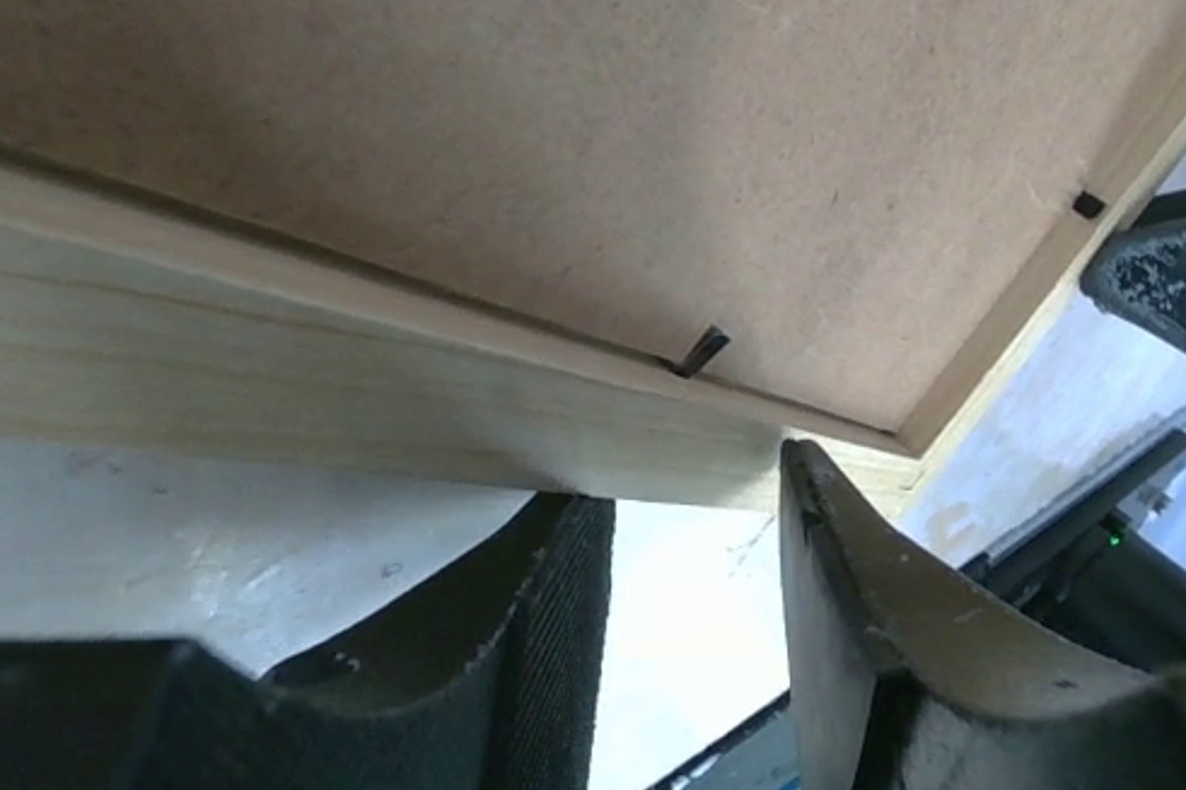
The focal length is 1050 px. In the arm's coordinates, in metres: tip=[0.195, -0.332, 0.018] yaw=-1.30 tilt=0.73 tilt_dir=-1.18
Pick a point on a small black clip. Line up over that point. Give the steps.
Small black clip: pixel (713, 341)
Going straight down, the gripper lands at: (691, 466)
Gap right in the picture ≈ 0.007 m
Gap up in the picture ≈ 0.019 m
Picture right, in the arm's axes = (cos(yaw), sin(yaw)) = (cos(-1.30), sin(-1.30)) = (0.267, -0.964)
Picture up, in the arm's axes = (-sin(yaw), cos(yaw)) = (0.964, 0.267)
Move = gap right · picture right + gap up · picture up = 0.007 · (0.267, -0.964) + 0.019 · (0.964, 0.267) = (0.020, -0.002) m
New position = tip + move = (0.195, -0.332) + (0.020, -0.002) = (0.215, -0.334) m
Length of the move = √(0.020² + (-0.002)²) = 0.02010 m
Already lined up (within 0.02 m)? 0.02010 ≥ 0.02, so no
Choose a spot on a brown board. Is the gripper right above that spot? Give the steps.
Brown board: pixel (677, 42)
Going straight down, the gripper lands at: (691, 466)
Gap right in the picture ≈ 0.002 m
Gap up in the picture ≈ 0.065 m
Picture right, in the arm's axes = (cos(yaw), sin(yaw)) = (cos(-1.30), sin(-1.30)) = (0.267, -0.964)
Picture up, in the arm's axes = (-sin(yaw), cos(yaw)) = (0.964, 0.267)
Move = gap right · picture right + gap up · picture up = 0.002 · (0.267, -0.964) + 0.065 · (0.964, 0.267) = (0.063, 0.015) m
New position = tip + move = (0.195, -0.332) + (0.063, 0.015) = (0.258, -0.317) m
Length of the move = √(0.063² + 0.015²) = 0.065 m
Lined up (within 0.02 m)? 0.065 ≥ 0.02, so no
